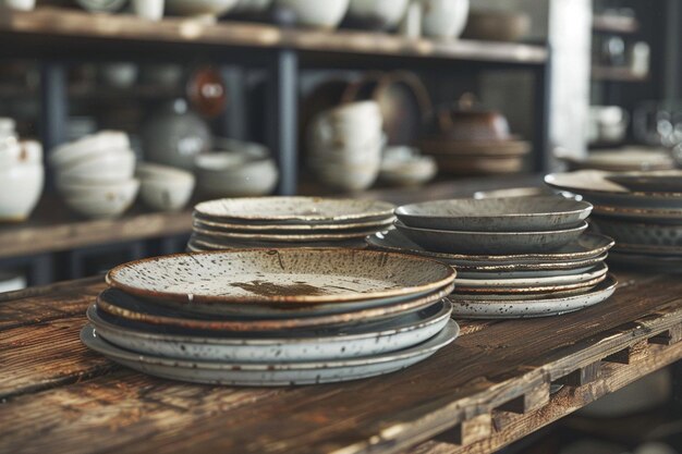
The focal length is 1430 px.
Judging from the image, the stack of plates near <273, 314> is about 288 mm long.
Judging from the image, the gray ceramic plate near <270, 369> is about 292 mm long.
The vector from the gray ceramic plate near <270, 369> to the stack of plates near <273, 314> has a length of 44 mm.
